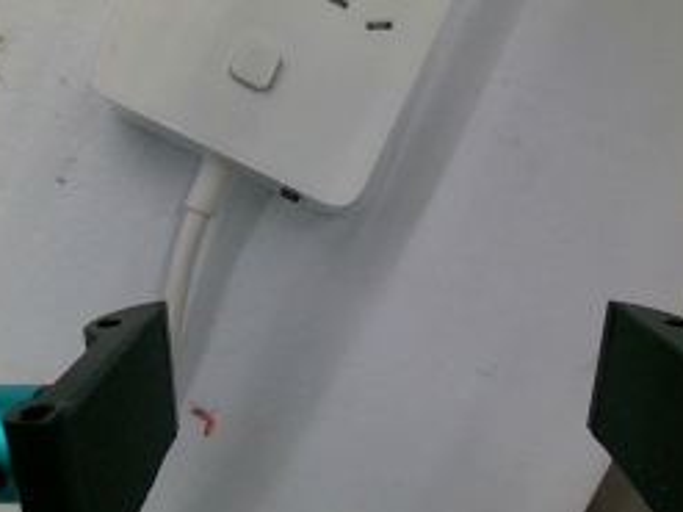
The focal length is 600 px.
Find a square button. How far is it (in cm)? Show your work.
Position in the image: (255, 67)
Endpoints: (234, 52), (276, 73)
Apparent size = sqrt((276 - 234)^2 + (73 - 52)^2) = 47 px
Actual size: about 1.3 cm
Distance = focal length * actual size / apparent size = 600 * 1.3 / 47 = 16.6 cm
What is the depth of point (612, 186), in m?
0.214
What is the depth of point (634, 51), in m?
0.208
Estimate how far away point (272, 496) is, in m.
0.217
